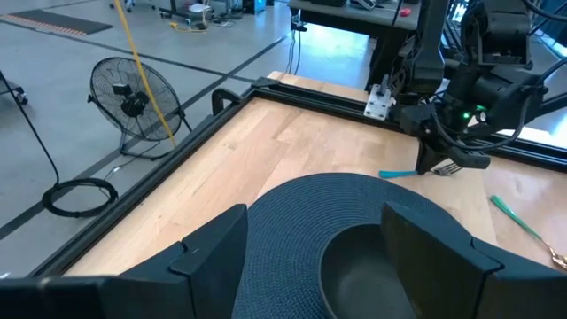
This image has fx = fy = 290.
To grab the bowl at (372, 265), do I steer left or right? right
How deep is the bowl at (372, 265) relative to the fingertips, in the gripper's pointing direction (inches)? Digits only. 7.7
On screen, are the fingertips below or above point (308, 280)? above
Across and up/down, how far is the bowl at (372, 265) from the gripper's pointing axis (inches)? 3.8 right, 7.3 down
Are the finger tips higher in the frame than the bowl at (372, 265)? yes
